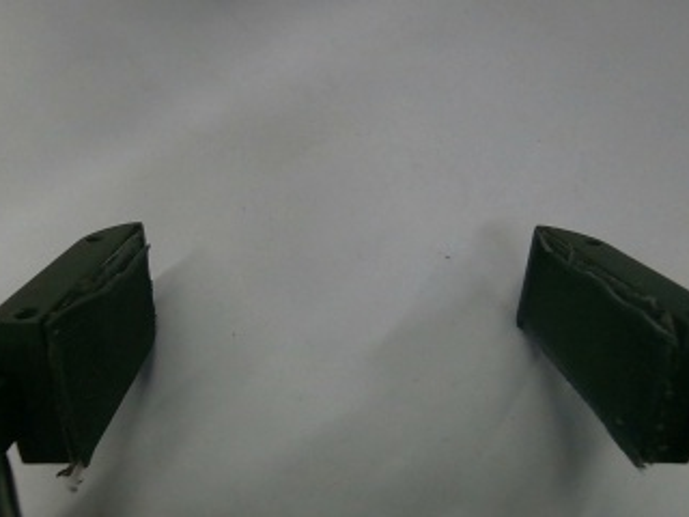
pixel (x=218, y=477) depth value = 8.7 cm
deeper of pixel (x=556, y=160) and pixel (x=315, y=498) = Pixel (x=556, y=160)
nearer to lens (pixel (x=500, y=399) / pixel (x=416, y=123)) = Pixel (x=500, y=399)
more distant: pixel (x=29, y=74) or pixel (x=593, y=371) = Pixel (x=29, y=74)
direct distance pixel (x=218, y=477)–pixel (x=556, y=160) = 11.1 cm
